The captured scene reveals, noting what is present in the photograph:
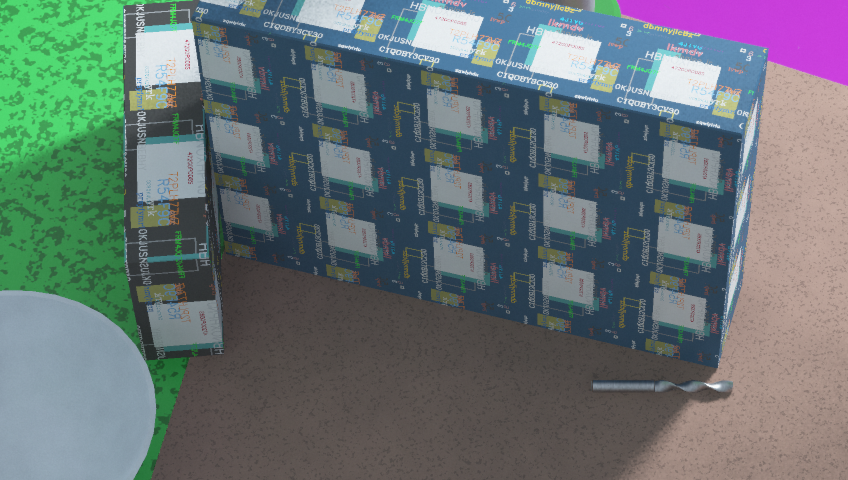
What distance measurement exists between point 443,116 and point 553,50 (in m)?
0.064

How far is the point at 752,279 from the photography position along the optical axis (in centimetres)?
139.2

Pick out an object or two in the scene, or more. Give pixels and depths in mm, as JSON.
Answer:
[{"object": "box", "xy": [169, 187], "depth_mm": 1331}]

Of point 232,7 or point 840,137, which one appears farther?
point 840,137

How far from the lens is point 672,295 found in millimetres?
1320

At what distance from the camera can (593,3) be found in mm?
1450

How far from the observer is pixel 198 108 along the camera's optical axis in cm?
136.2

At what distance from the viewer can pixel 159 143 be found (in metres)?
1.348

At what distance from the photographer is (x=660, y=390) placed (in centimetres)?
134.7

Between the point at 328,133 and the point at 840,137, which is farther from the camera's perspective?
the point at 840,137

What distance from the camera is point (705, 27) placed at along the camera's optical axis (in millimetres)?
2510

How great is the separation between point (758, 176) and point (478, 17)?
0.248 meters

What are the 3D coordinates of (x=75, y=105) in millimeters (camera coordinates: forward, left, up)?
(1479, 196, 76)

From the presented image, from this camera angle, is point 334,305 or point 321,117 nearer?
point 321,117

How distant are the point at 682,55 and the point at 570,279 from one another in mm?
153

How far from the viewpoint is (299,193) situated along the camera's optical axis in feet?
4.423

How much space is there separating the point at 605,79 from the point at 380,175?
0.143 metres

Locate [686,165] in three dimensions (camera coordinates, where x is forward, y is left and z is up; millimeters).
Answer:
(1236, -124, 35)
